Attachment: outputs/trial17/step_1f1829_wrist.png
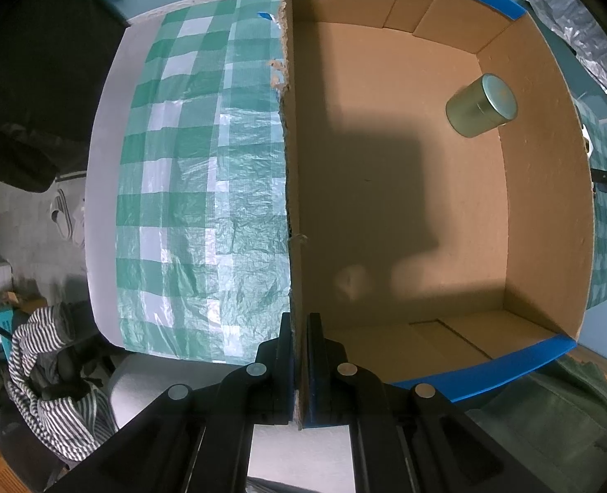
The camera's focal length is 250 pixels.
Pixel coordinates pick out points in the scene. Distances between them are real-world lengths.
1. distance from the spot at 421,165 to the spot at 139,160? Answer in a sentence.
The spot at 421,165 and the spot at 139,160 sit about 25.4 centimetres from each other.
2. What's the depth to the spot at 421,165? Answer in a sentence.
The spot at 421,165 lies at roughly 19.5 centimetres from the camera.
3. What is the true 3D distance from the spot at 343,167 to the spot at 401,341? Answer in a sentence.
The actual distance between the spot at 343,167 and the spot at 401,341 is close to 14.3 centimetres.
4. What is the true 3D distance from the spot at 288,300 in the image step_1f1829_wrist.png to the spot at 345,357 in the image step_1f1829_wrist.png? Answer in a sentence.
The straight-line distance between the spot at 288,300 in the image step_1f1829_wrist.png and the spot at 345,357 in the image step_1f1829_wrist.png is 11.6 centimetres.
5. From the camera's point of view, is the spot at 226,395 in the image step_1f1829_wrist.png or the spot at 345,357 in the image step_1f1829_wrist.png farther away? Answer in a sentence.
Ranking the spot at 345,357 in the image step_1f1829_wrist.png and the spot at 226,395 in the image step_1f1829_wrist.png by depth, the farther comes out as the spot at 345,357 in the image step_1f1829_wrist.png.
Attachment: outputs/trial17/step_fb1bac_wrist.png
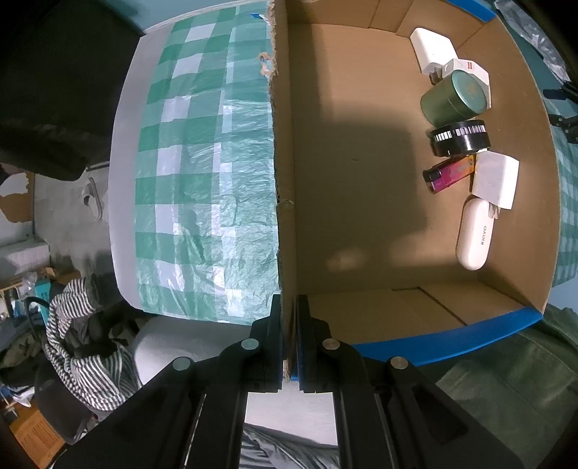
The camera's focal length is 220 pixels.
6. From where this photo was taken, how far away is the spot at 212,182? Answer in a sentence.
The spot at 212,182 has a depth from the camera of 19.4 centimetres.
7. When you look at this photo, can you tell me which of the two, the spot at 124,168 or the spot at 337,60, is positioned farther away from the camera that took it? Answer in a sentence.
As for the spot at 124,168 and the spot at 337,60, the farther away is the spot at 124,168.
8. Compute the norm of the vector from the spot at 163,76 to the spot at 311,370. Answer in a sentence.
The vector from the spot at 163,76 to the spot at 311,370 has a length of 30.6 centimetres.
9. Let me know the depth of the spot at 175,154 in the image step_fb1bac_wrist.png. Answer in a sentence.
Measured from the camera, the spot at 175,154 in the image step_fb1bac_wrist.png is 19.1 centimetres away.
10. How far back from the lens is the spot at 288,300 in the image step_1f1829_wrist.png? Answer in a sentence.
The image puts the spot at 288,300 in the image step_1f1829_wrist.png at a depth of 20.2 centimetres.
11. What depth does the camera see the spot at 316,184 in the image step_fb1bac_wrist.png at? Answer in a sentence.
The spot at 316,184 in the image step_fb1bac_wrist.png sits 18.7 centimetres from the camera.
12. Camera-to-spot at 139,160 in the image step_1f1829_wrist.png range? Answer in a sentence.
From the lens, the spot at 139,160 in the image step_1f1829_wrist.png is about 18.8 centimetres away.
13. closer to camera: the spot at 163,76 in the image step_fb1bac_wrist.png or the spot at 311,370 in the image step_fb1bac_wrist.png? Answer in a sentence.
Of the spot at 163,76 in the image step_fb1bac_wrist.png and the spot at 311,370 in the image step_fb1bac_wrist.png, the shallower in depth is the spot at 311,370 in the image step_fb1bac_wrist.png.
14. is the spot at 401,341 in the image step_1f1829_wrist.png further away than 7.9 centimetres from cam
Yes.
